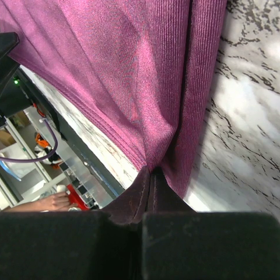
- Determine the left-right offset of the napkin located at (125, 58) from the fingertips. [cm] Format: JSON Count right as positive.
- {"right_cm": -1}
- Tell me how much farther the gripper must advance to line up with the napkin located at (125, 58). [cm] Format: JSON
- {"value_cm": 2}
